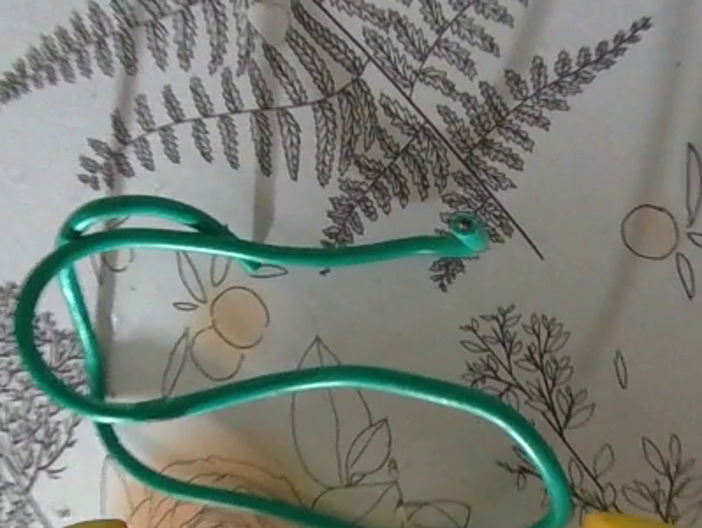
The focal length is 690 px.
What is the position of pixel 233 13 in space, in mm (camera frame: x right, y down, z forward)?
(-19, -41, 112)

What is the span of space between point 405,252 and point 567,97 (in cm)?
3.4

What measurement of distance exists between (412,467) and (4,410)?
0.077 m

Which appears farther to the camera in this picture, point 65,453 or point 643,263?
point 65,453

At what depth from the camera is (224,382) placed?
118 mm

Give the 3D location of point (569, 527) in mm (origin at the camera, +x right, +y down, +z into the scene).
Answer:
(35, 42, 109)

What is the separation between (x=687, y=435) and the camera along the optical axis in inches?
4.10

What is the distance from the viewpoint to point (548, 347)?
107mm

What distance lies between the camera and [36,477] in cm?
12.7

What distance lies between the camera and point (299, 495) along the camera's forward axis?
0.117 m

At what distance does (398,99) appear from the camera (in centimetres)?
10.8

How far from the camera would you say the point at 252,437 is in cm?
11.8

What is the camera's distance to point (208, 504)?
11.9 centimetres

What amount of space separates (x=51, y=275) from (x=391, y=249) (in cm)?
5.6

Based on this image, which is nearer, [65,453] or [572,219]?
[572,219]

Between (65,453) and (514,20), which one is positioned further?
(65,453)

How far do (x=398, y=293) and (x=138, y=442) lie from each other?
5.5cm
